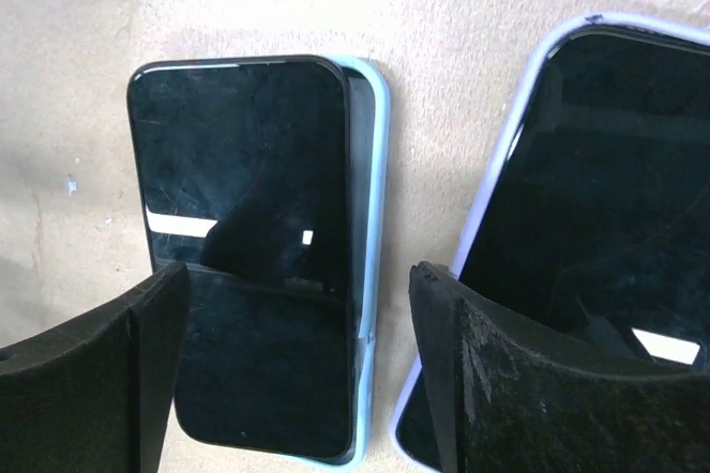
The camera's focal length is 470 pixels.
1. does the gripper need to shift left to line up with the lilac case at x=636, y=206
nope
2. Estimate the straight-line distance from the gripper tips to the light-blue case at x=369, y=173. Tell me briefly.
Looks like 3.8 centimeters.
